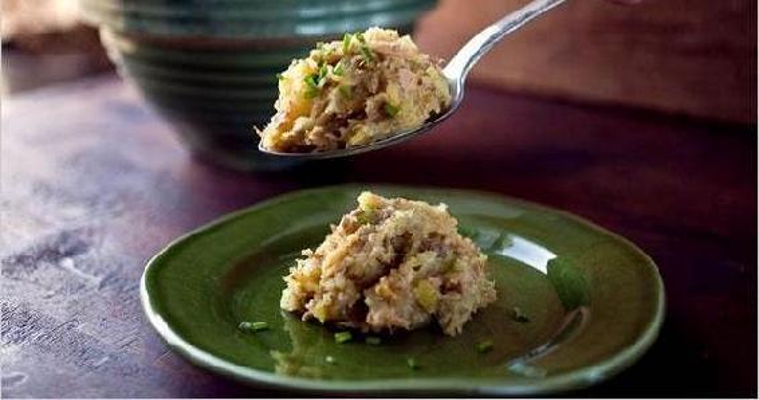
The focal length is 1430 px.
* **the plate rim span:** 18 centimeters
